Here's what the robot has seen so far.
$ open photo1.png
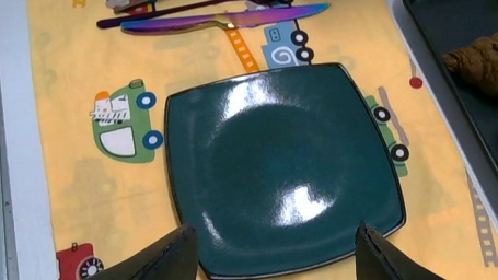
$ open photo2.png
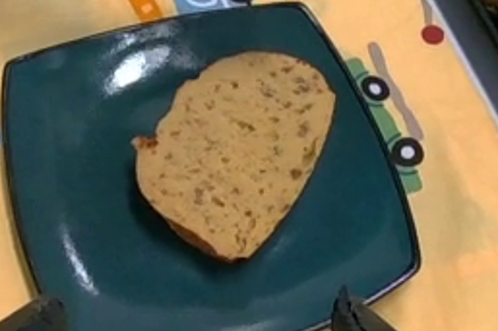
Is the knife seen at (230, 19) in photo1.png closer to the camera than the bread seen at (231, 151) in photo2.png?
nope
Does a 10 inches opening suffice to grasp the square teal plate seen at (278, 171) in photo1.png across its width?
yep
